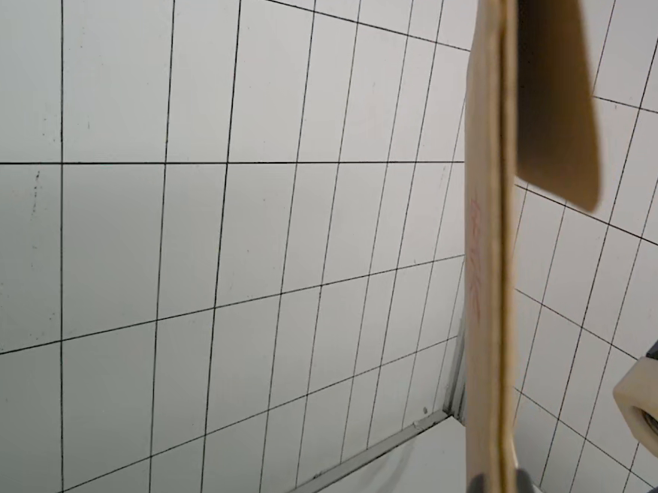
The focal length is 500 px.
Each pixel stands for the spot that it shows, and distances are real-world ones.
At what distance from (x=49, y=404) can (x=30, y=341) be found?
6.7 centimetres

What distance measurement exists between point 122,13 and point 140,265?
21.8cm

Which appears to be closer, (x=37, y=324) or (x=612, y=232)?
(x=37, y=324)

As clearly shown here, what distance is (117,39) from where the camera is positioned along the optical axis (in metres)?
0.479

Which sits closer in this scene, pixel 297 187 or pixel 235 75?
pixel 235 75

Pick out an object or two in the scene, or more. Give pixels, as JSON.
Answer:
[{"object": "file bag", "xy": [494, 221]}]

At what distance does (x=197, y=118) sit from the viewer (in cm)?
53.8

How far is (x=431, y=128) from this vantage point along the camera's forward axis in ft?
2.313

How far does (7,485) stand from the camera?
0.582 meters

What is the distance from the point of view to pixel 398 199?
72.0 centimetres

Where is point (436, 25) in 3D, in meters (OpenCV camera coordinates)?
(0.141, -0.275, 0.643)

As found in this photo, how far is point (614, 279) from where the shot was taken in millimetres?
675

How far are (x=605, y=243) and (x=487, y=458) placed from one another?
72.6 centimetres

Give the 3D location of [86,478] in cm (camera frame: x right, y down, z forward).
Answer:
(-22.8, 21.5, 62.1)

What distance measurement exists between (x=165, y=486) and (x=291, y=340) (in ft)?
0.649

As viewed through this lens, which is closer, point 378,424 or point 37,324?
point 37,324

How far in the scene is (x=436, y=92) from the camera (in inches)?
27.11

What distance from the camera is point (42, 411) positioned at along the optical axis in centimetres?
57.2
